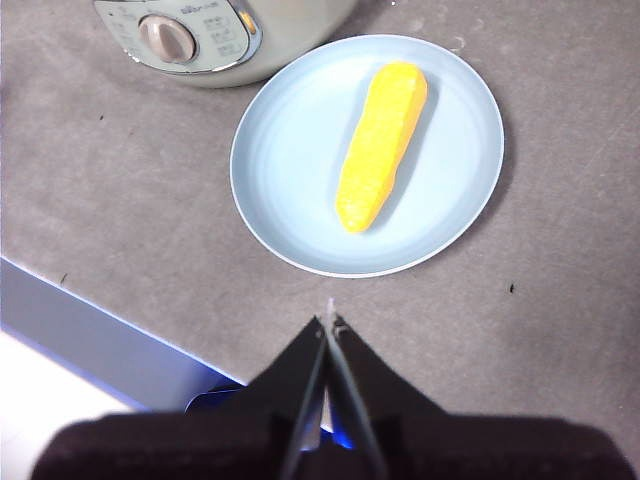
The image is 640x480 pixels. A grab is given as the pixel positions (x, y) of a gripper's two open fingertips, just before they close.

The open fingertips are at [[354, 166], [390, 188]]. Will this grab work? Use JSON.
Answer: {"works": false, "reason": "too_narrow"}

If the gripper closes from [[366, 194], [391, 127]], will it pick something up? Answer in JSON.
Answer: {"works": false, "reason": "too_narrow"}

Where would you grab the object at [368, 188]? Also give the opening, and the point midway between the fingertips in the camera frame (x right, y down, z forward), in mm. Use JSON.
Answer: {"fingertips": [[343, 151], [417, 168]], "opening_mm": 58, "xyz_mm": [38, -59, 338]}

